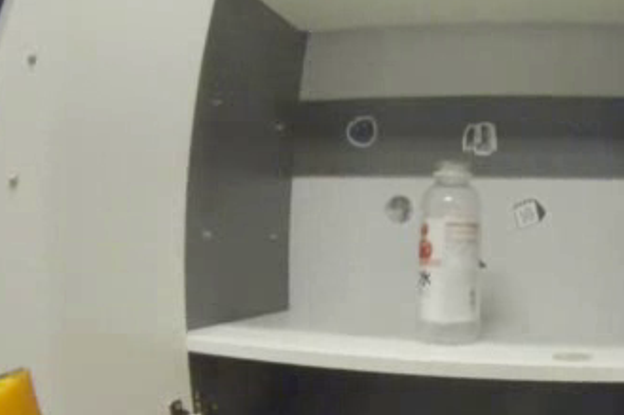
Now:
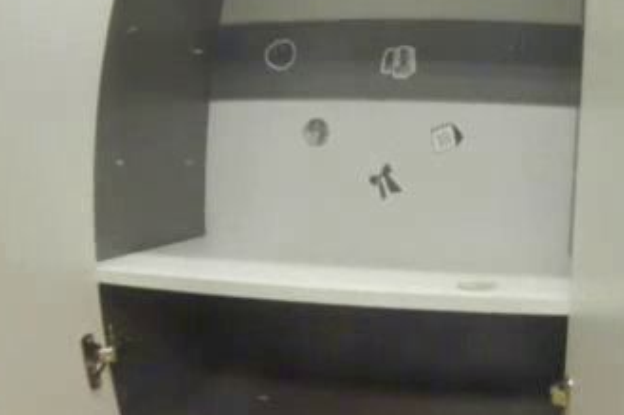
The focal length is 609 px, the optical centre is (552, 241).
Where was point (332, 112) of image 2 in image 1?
[415, 189]
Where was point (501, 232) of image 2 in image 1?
[588, 302]
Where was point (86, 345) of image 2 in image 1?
[174, 411]
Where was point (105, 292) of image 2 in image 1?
[194, 361]
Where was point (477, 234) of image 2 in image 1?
[564, 305]
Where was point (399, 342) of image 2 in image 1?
[485, 412]
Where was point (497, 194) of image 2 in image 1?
[583, 265]
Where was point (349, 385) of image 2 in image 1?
out of view
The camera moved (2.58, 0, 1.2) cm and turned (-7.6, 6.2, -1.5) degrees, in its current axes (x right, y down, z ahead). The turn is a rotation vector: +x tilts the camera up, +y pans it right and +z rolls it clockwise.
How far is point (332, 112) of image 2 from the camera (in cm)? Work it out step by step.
Same point in image 1: (415, 189)
Lens distortion: too large to triangulate
Depth ≈ 74.5 cm
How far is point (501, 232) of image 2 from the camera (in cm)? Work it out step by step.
Same point in image 1: (588, 302)
Lens distortion: too large to triangulate
Depth ≈ 78.1 cm
